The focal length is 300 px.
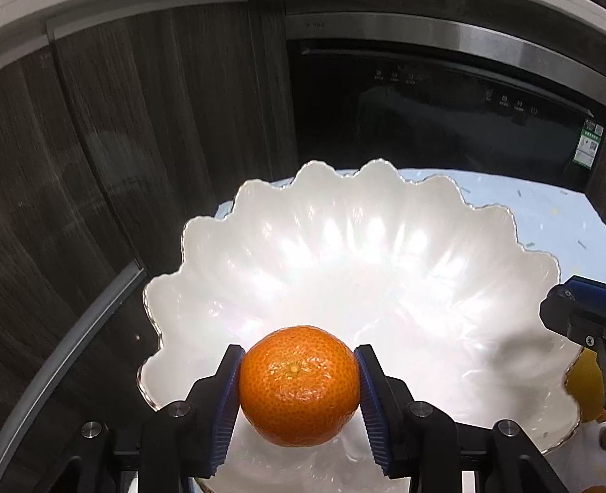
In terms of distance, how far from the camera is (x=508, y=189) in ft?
1.16

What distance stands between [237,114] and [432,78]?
13.19 inches

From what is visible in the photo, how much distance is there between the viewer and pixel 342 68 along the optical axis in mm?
467

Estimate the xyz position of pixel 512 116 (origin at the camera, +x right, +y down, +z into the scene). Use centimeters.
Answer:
(34.0, -22.2, 37.8)

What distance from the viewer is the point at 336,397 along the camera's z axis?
0.09 m

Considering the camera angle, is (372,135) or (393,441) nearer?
(393,441)

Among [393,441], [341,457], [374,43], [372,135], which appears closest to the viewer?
[393,441]

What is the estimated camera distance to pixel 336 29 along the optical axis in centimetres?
42.0

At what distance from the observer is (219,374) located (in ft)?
0.30

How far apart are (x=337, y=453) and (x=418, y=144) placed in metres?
0.51

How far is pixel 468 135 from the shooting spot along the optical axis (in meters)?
0.44

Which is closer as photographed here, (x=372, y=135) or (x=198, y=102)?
(x=198, y=102)

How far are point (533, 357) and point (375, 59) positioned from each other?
47.8cm

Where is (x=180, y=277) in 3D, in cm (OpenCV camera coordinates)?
(-8.2, 1.9, 19.0)

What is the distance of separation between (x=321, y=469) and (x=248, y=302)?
0.424 feet

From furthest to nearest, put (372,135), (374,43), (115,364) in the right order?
(372,135)
(374,43)
(115,364)

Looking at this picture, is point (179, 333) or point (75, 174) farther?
point (75, 174)

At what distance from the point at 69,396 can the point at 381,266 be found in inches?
16.67

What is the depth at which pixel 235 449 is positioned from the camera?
0.12 m

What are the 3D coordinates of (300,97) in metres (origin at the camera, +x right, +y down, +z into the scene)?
(-0.005, -0.290, 0.540)

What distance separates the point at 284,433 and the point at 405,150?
53.7 centimetres

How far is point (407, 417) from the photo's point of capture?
0.228 feet

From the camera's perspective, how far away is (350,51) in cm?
44.1
